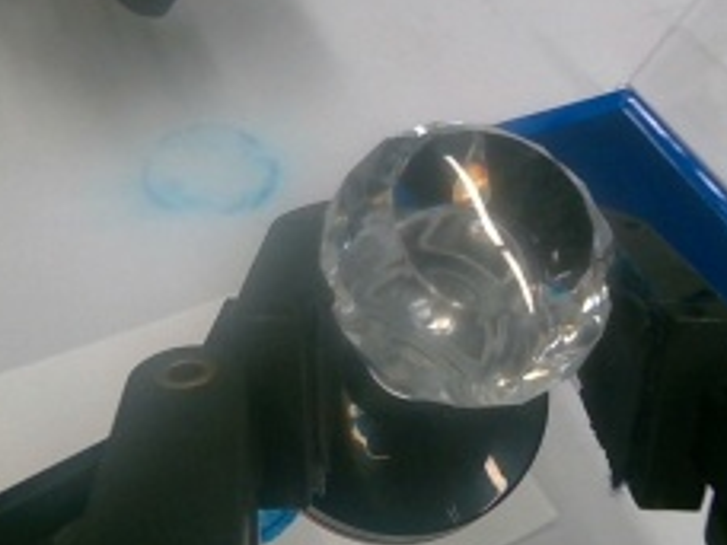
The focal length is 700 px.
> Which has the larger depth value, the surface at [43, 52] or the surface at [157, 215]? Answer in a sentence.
Between the surface at [43, 52] and the surface at [157, 215], the greater distance from the camera belongs to the surface at [43, 52].
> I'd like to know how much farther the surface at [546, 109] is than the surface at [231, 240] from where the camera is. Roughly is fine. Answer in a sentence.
Compared with the surface at [231, 240], the surface at [546, 109] is farther from the lens by 0.05 meters.
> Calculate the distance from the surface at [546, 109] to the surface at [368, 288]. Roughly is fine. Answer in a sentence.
The 3D distance between the surface at [546, 109] and the surface at [368, 288] comes to 0.23 meters.
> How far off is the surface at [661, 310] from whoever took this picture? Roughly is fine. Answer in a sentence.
In camera coordinates, the surface at [661, 310] has a depth of 0.08 meters.
